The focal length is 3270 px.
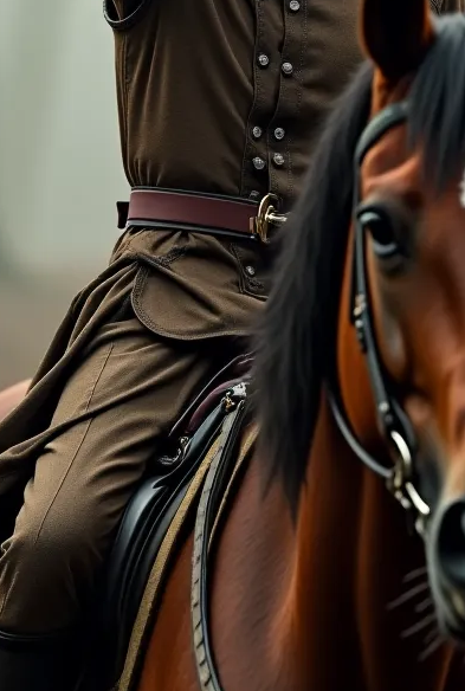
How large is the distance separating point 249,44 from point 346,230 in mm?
2172

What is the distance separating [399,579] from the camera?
4917 mm

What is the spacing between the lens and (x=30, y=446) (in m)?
6.57

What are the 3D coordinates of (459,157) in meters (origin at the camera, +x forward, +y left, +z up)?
(4.20, -0.29, 0.24)

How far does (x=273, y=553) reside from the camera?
556 cm

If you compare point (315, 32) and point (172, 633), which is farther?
point (315, 32)

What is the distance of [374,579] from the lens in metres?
4.94

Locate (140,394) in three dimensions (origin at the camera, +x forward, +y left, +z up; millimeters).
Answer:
(6407, 181, -96)

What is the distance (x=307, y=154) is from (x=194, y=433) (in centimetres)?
80

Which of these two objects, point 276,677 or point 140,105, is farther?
point 140,105

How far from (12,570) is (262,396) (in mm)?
1162

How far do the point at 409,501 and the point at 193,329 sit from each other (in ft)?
7.43

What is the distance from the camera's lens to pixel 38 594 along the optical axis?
6.09 m

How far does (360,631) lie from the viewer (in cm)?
506

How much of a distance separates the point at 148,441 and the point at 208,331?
0.29m

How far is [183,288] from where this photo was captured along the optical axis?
656 cm

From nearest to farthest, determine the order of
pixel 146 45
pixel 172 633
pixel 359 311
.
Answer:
pixel 359 311 → pixel 172 633 → pixel 146 45

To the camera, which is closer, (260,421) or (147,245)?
(260,421)

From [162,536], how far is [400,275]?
1.92 metres

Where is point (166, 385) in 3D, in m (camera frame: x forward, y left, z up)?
(6.46, 0.13, -0.08)

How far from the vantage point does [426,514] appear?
413 cm

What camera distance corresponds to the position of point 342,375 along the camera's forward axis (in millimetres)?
4799

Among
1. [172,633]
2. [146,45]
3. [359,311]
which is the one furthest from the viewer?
[146,45]
